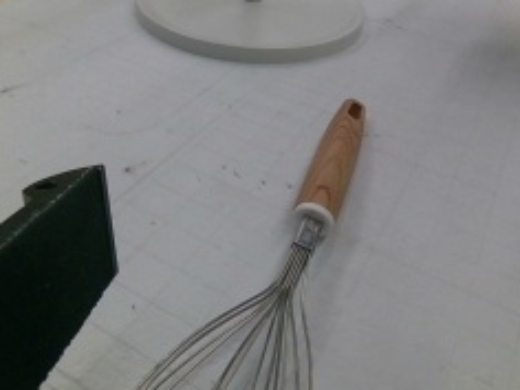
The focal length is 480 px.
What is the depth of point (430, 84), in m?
0.376
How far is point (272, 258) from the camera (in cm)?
22.6
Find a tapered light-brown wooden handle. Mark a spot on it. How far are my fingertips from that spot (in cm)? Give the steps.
Where the fingertips would meet: at (334, 192), depth: about 11.4 cm
Tapered light-brown wooden handle: at (320, 199), depth: about 22.9 cm
Ahead = object depth - fingertip depth = 22.9 - 11.4 = 11.5 cm
Right of the fingertips: about 0.3 cm
Down from the fingertips: about 1.1 cm
Straight-line distance = sqrt(ahead^2 + right^2 + down^2) = sqrt(11.5^2 + 0.3^2 + 1.1^2) = 11.6 cm
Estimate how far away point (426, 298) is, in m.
0.217
